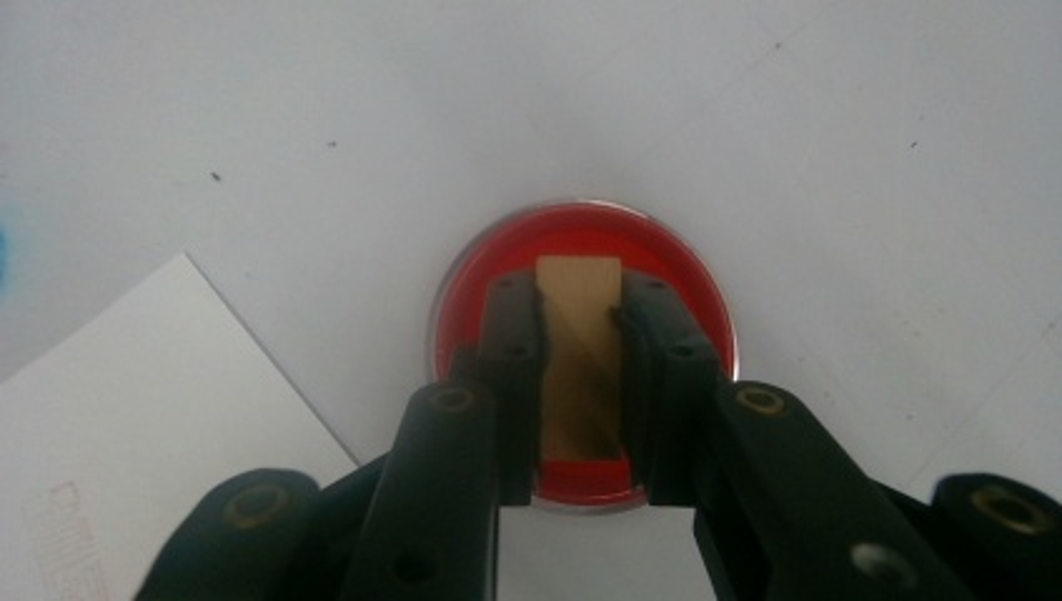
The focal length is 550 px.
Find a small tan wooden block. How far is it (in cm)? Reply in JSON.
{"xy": [577, 281], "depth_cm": 9.7}
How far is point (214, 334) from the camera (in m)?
0.143
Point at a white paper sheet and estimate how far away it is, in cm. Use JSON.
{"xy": [156, 406], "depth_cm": 13.8}
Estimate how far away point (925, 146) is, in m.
0.173
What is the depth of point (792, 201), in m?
0.165
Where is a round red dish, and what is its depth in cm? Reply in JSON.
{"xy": [584, 229], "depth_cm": 14.3}
